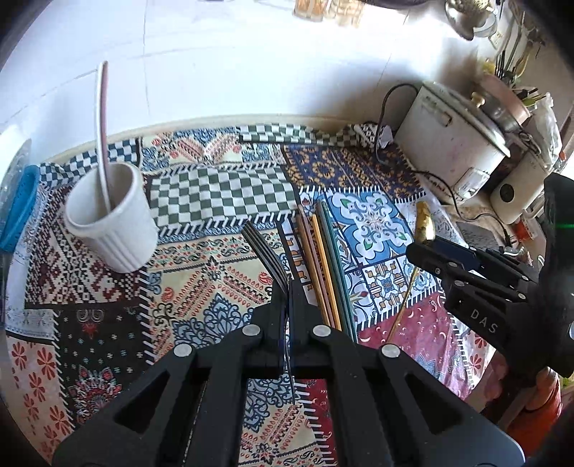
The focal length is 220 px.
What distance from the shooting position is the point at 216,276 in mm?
223

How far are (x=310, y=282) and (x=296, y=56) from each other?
34.8 centimetres

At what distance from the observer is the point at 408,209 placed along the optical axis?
366mm

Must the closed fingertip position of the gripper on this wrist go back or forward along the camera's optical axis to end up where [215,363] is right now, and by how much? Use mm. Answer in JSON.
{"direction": "back", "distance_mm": 70}

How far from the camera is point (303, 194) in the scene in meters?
0.315

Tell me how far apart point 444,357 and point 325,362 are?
0.288 m

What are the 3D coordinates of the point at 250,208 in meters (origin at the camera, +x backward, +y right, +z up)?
(-0.286, -0.049, 0.030)

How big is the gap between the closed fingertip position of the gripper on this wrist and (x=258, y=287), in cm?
10.6

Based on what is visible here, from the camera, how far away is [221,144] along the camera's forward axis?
1.075ft

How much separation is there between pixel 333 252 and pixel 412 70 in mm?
458

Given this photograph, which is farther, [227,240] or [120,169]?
[227,240]

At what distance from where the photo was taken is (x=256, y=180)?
304 mm

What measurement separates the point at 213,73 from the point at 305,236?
285 millimetres

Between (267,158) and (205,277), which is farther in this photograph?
(267,158)

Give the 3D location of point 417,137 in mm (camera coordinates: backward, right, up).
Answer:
(-365, 267, 194)

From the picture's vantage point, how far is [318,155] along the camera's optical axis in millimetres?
388

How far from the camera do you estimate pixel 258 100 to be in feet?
1.097

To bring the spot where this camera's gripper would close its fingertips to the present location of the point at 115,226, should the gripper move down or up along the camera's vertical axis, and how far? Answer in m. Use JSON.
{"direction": "up", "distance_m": 0.039}

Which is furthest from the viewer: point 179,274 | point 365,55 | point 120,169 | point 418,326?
point 365,55

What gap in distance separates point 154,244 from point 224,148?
0.195 metres

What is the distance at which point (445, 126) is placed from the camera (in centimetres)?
29.5

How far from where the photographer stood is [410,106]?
0.418 meters

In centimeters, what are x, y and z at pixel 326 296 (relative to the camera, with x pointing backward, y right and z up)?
(-23.5, 4.3, -7.2)

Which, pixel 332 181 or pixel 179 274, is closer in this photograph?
pixel 179 274

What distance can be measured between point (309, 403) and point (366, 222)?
0.846 ft

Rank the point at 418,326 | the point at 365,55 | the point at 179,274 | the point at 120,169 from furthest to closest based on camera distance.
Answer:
1. the point at 365,55
2. the point at 418,326
3. the point at 179,274
4. the point at 120,169

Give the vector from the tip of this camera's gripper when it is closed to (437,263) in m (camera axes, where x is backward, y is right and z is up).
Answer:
(-0.009, 0.115, 0.011)
